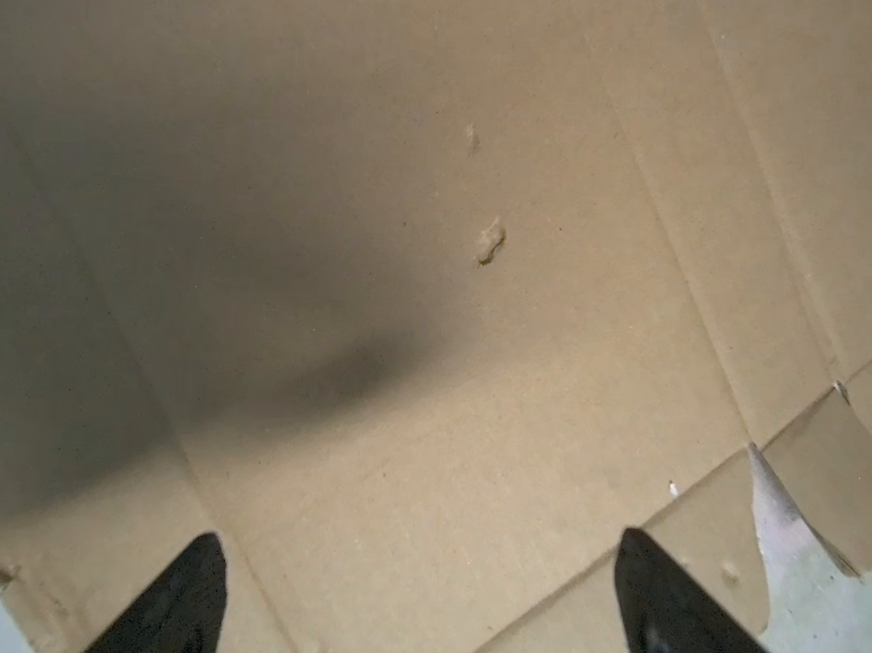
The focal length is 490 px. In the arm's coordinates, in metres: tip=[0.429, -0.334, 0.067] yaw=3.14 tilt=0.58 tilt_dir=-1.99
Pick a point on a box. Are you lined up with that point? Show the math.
Box: pixel (417, 134)
Going straight down, the gripper lands at: (364, 467)
Offset right in the image ≈ 0.016 m
Offset up in the image ≈ 0.093 m
Image right, in the arm's axes = (cos(yaw), sin(yaw)) = (cos(3.14), sin(3.14)) = (-1.000, 0.002)
Image up, in the arm's axes = (-sin(yaw), cos(yaw)) = (-0.002, -1.000)
Move = offset right × image right + offset up × image up = 0.016 × (-1.000, 0.002) + 0.093 × (-0.002, -1.000) = (-0.016, -0.093) m
New position = tip + move = (0.429, -0.334) + (-0.016, -0.093) = (0.413, -0.427) m
Length of the move = √((-0.016)² + (-0.093)²) = 0.094 m
Lined up (within 0.02 m)? 0.094 ≥ 0.02, so no
